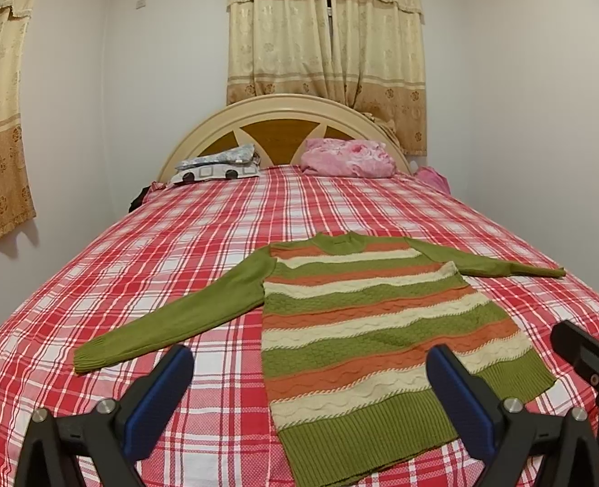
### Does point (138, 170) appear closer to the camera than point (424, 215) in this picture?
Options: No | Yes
No

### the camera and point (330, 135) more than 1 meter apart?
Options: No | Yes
Yes

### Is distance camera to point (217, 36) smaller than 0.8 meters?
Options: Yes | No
No

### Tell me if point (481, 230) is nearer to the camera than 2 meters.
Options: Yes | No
Yes

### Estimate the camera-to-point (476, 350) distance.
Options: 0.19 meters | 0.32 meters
0.32 meters

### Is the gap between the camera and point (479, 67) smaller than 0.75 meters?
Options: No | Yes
No

